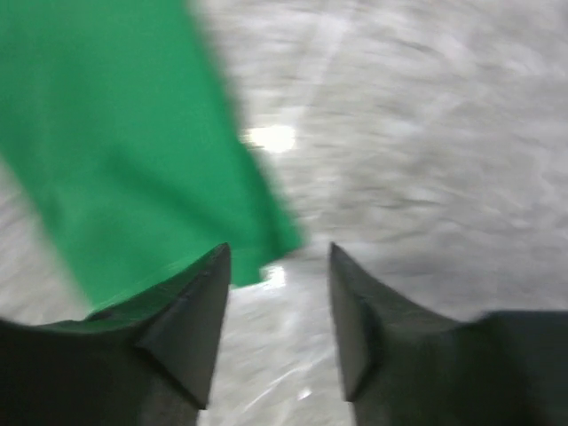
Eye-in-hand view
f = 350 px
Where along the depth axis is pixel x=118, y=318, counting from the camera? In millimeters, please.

About 74 mm.

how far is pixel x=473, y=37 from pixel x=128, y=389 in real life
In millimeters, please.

About 232 mm.

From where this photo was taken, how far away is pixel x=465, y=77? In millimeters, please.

About 200 mm.

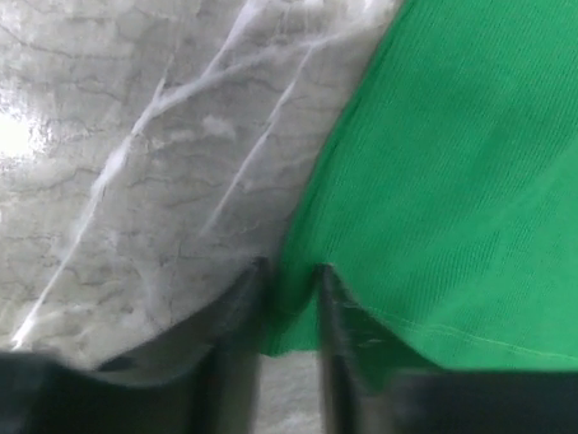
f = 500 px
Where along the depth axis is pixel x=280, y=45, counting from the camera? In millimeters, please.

About 128 mm.

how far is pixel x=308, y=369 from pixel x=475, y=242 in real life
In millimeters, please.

About 73 mm.

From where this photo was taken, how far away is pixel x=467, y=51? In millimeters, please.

About 143 mm.

